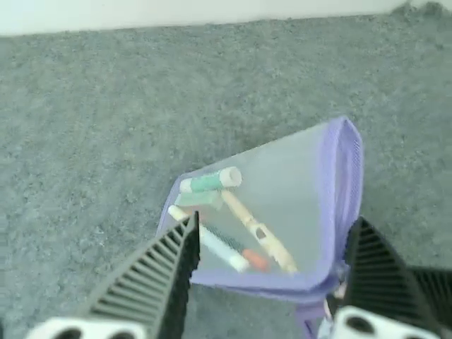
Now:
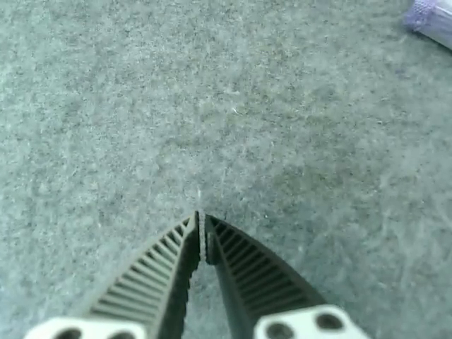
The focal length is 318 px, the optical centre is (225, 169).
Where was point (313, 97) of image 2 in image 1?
[146, 225]
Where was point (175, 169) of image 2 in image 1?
[69, 285]
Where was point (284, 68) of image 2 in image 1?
[129, 209]
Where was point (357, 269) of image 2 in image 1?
hidden
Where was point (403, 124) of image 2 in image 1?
hidden
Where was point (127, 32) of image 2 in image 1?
[26, 198]
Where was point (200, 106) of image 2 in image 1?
[80, 242]
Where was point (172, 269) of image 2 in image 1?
on the gripper
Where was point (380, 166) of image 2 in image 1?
hidden
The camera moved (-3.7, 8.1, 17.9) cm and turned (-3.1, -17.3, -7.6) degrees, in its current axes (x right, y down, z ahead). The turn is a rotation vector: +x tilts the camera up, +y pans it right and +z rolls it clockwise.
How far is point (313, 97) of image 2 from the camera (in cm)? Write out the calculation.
Match in image 1: (146, 225)
Lens distortion: small
Corrected for the turn = (146, 225) rotated by (3.1, 17.3, 7.6) degrees = (238, 202)
Shift in y = 202 - 97 = 105 px
Pixels from centre = 202 - 169 = 33 px
Depth = (focal length * move down - pixels from centre * move ahead) / shift = (318 * 8.1 - 33 * 17.9) / 105 = (2575.8 - 590.7) / 105 = 1985.1 / 105 = 18.9 cm
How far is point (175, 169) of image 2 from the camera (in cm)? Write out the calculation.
Match in image 1: (69, 285)
Lens distortion: small
Corrected for the turn = (69, 285) rotated by (3.1, 17.3, 7.6) degrees = (166, 243)
Shift in y = 243 - 169 = 74 px
Pixels from centre = 243 - 169 = 74 px
Depth = (focal length * move down - pixels from centre * move ahead) / shift = (318 * 8.1 - 74 * 17.9) / 74 = (2575.8 - 1324.6) / 74 = 1251.2 / 74 = 16.9 cm
